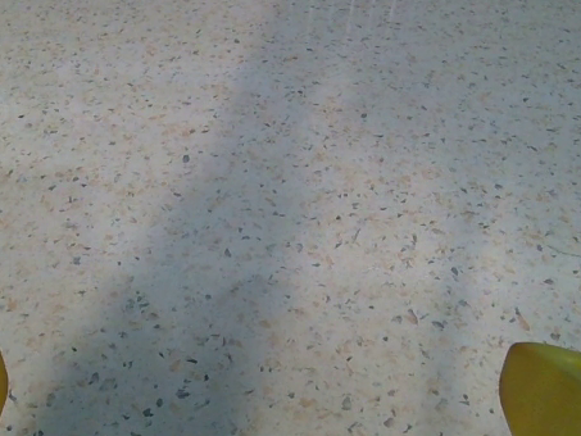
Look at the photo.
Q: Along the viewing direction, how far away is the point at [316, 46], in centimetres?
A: 30.2 centimetres
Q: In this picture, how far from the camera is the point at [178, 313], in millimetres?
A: 184 millimetres
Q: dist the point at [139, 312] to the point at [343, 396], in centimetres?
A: 7.8 centimetres
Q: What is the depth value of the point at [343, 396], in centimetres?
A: 17.0 centimetres
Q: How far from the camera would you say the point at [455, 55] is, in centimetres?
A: 30.4 centimetres
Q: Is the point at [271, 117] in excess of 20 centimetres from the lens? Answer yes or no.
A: yes
